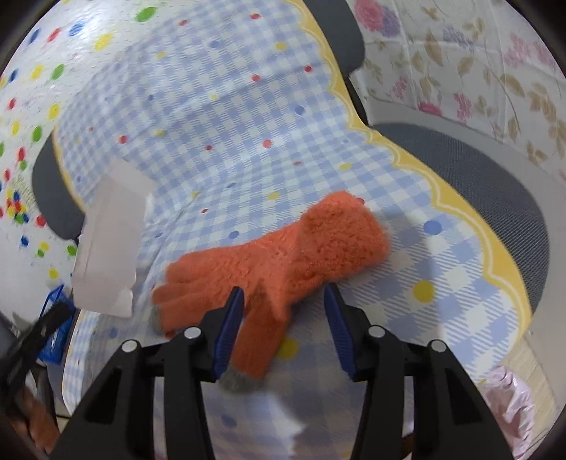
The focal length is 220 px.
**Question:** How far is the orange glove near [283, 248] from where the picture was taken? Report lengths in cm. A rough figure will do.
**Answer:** The orange glove near [283, 248] sits about 16 centimeters away.

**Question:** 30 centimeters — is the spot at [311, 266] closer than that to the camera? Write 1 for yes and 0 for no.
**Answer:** 1

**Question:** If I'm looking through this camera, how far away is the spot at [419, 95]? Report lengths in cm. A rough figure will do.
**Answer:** That's 36 centimeters.

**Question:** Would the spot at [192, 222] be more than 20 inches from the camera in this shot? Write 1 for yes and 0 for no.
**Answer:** 0

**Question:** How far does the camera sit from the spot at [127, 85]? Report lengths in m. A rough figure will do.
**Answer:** That's 0.23 meters.

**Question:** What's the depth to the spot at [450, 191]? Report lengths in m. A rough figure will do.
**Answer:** About 0.14 meters.

